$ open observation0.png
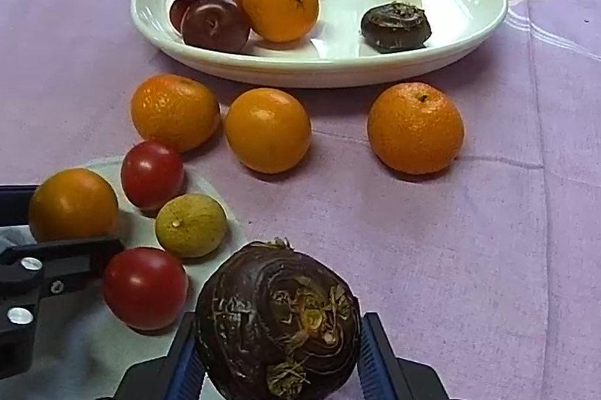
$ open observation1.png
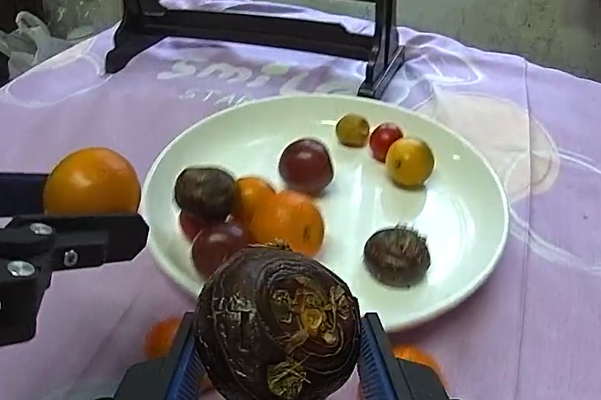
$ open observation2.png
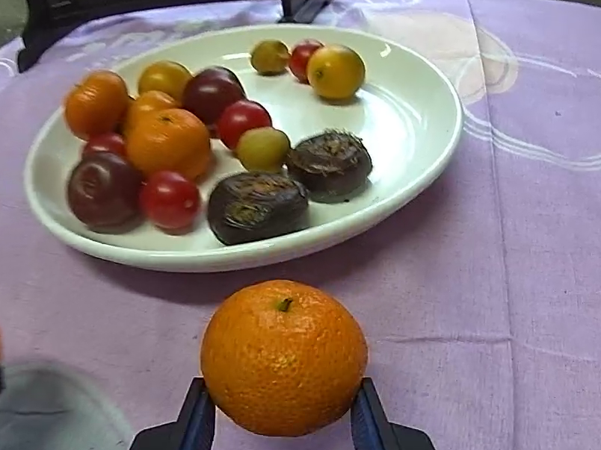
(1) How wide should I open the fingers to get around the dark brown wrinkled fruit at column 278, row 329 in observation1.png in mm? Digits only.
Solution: 41
